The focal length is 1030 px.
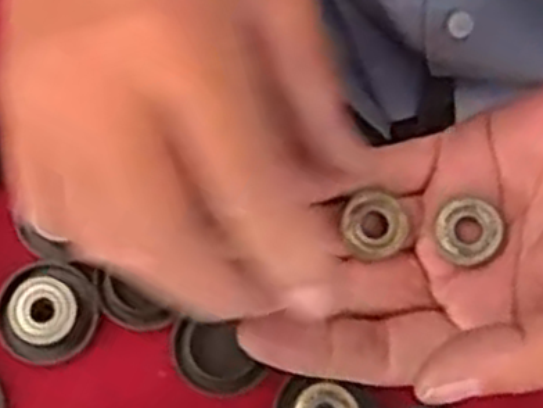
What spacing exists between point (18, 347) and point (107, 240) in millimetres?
86

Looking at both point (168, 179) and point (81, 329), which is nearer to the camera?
point (168, 179)

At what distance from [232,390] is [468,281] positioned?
83 mm

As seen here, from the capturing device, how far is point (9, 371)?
0.333 meters

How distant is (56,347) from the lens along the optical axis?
1.100 ft

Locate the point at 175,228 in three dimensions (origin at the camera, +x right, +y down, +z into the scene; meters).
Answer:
(-0.025, 0.006, 0.264)

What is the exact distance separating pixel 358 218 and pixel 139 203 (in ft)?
0.286

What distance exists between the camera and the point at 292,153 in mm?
270

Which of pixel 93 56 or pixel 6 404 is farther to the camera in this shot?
pixel 6 404

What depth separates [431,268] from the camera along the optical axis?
327 mm

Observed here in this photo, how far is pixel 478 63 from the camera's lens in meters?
0.441

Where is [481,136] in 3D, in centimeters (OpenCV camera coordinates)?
(6.6, -2.1, 32.5)

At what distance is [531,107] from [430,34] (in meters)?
0.124

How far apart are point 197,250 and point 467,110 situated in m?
0.235

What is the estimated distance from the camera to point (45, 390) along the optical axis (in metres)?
0.332

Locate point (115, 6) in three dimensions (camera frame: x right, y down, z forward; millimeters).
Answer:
(-38, -48, 248)

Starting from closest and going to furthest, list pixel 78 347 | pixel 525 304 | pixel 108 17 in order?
1. pixel 108 17
2. pixel 525 304
3. pixel 78 347

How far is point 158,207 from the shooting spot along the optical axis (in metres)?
0.262

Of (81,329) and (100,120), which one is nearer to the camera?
(100,120)

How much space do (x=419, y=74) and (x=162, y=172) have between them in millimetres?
246

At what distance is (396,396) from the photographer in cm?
33.4

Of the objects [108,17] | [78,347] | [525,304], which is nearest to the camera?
[108,17]

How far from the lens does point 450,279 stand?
12.79 inches
